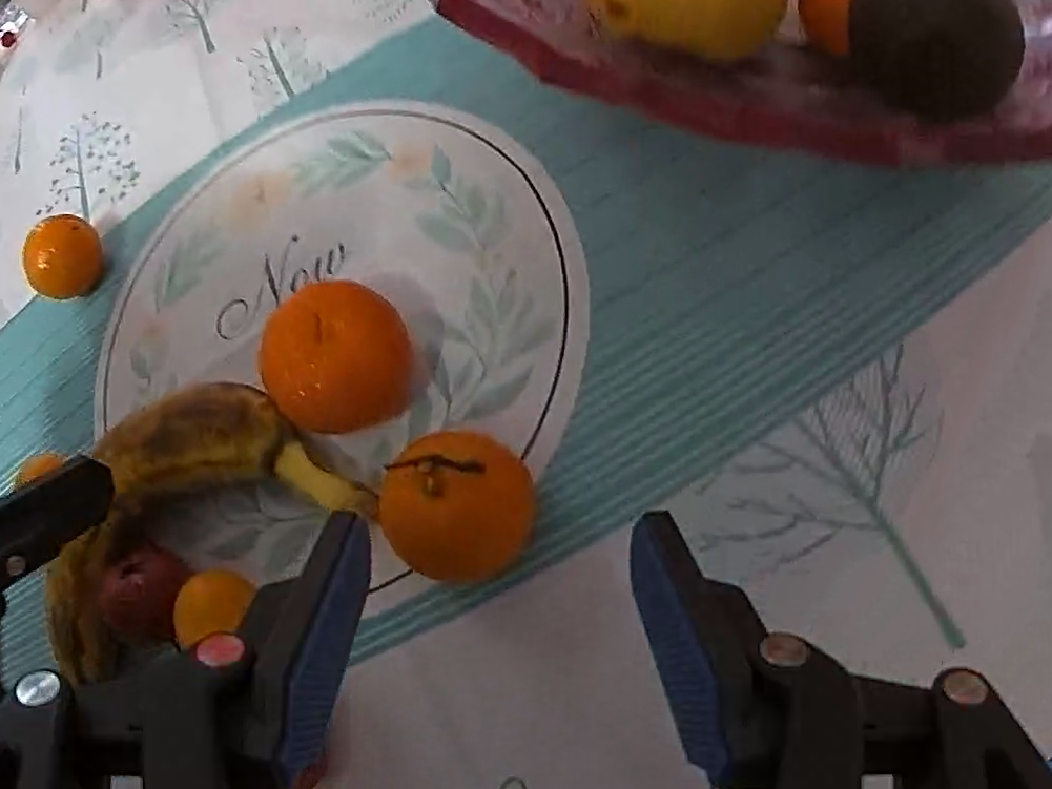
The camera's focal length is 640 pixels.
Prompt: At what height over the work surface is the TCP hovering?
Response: About 48 millimetres.

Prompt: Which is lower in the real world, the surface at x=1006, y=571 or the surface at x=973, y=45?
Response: The surface at x=1006, y=571.

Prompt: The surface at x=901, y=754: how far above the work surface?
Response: About 95 millimetres.

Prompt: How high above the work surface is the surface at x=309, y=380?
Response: About 33 millimetres.

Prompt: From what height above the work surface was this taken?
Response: About 178 millimetres.

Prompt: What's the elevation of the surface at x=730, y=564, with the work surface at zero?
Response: About 0 millimetres.

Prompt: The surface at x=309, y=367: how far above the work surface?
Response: About 35 millimetres.

